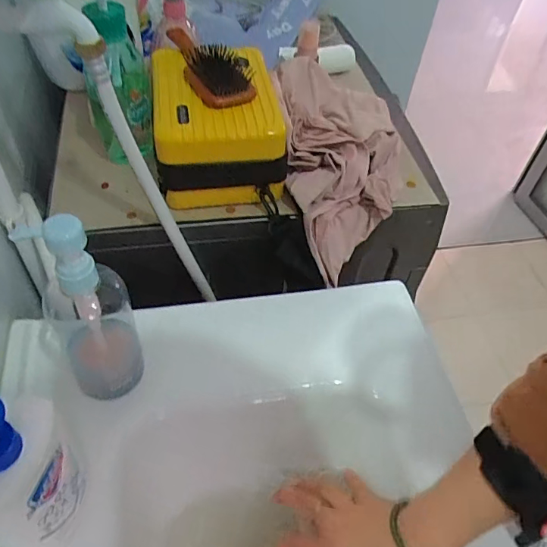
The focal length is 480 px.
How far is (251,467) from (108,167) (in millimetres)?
423

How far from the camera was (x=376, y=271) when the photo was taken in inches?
28.30

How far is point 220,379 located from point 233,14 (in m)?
0.651

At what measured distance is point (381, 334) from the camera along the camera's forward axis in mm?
567

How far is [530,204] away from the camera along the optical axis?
71.80 inches

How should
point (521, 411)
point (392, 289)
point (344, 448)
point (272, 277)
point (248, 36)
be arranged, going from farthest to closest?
point (248, 36) → point (272, 277) → point (392, 289) → point (344, 448) → point (521, 411)

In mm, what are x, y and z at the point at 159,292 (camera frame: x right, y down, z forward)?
(-151, 25, 639)

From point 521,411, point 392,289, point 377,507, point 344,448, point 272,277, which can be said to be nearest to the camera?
point 521,411

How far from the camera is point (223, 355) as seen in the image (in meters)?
0.557

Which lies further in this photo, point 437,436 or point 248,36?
point 248,36

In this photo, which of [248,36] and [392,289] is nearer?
[392,289]

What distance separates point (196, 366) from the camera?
1.786 ft

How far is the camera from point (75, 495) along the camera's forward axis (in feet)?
1.283

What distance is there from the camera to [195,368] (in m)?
0.543

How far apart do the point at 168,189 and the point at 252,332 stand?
0.197m

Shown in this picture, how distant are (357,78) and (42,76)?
51.0 centimetres

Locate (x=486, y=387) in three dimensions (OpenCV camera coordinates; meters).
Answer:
(0.755, 0.405, 1.718)

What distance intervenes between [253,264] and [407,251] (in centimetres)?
23.1

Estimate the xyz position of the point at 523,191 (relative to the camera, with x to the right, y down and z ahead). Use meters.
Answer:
(1.030, -0.339, 1.996)

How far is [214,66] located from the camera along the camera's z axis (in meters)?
0.596

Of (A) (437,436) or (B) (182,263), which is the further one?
(B) (182,263)

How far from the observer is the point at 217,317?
1.884 feet

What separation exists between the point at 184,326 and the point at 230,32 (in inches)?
22.65
